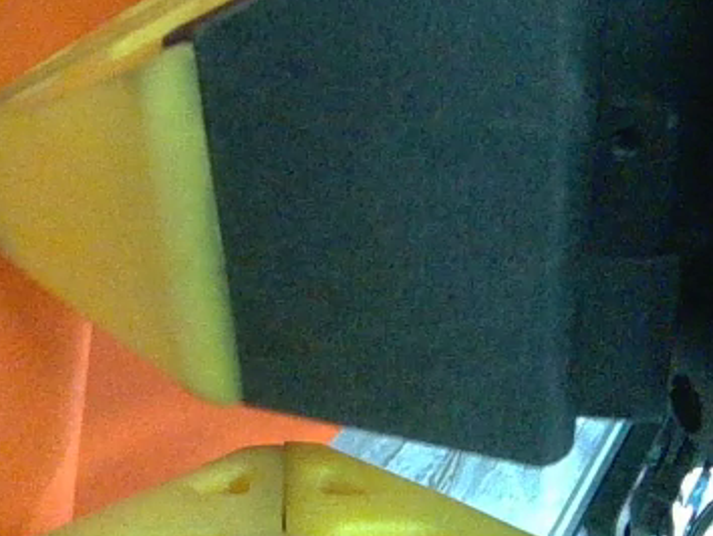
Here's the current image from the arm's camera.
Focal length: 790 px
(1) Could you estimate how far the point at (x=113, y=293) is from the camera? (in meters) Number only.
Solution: 0.077
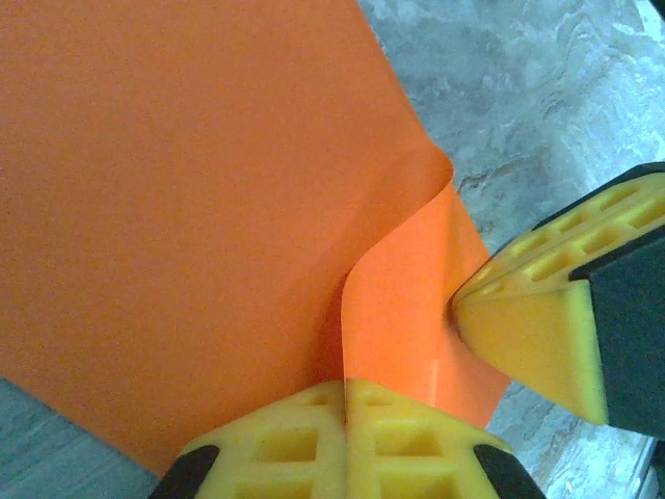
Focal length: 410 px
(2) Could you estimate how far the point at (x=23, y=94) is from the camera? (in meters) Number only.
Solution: 0.060
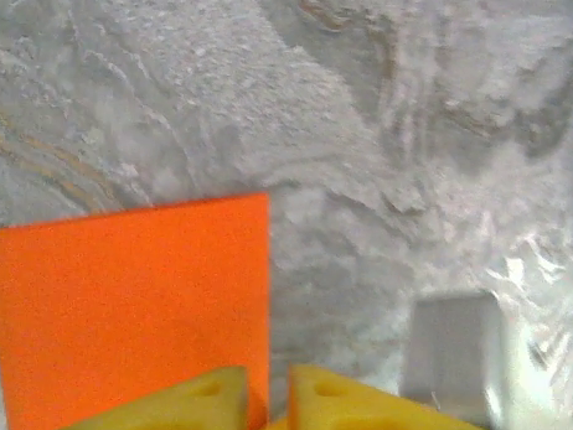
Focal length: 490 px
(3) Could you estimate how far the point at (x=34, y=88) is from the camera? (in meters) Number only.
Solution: 0.132
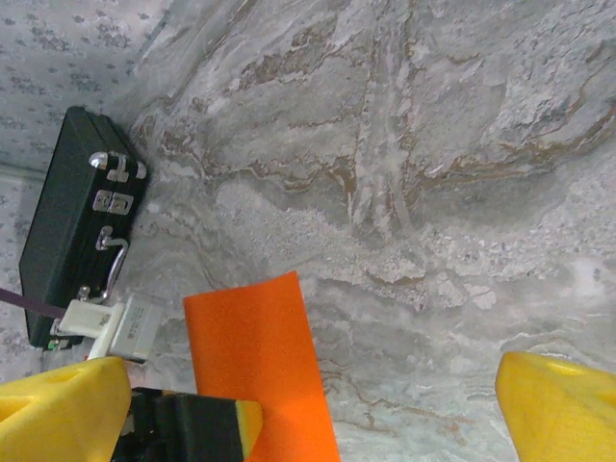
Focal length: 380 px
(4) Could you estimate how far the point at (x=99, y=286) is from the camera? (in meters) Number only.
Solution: 0.502
